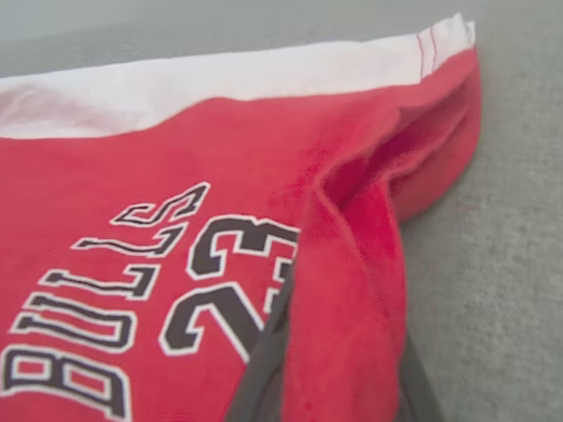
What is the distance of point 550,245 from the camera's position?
0.329ft

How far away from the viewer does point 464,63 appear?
0.460 ft

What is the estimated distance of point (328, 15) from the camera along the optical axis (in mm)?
228

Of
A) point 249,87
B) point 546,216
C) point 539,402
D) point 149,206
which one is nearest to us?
point 539,402

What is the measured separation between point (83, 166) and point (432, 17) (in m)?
0.14

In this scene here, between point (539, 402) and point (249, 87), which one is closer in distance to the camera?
point (539, 402)

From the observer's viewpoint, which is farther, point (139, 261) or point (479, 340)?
point (139, 261)

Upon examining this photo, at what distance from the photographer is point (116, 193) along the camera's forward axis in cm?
14.0

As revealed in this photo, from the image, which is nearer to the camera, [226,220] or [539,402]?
[539,402]

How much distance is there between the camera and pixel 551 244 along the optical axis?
100 mm

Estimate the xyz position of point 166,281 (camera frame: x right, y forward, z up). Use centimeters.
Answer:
(-2.5, 11.2, -1.6)

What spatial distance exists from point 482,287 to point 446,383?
0.88 inches

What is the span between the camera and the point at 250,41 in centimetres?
23.4

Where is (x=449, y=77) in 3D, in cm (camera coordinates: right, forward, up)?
(4.7, 13.4, 3.7)

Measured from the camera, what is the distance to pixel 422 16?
0.642 feet

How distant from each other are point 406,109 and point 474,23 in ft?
0.28

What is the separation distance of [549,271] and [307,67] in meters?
0.10

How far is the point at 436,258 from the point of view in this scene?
4.26 inches

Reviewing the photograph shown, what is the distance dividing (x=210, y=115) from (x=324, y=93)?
0.119 ft

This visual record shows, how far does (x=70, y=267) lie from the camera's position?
12.0 centimetres

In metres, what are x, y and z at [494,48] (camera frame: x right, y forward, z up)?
(0.072, 0.162, 0.055)

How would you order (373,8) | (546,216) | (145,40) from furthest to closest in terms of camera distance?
(145,40) > (373,8) > (546,216)
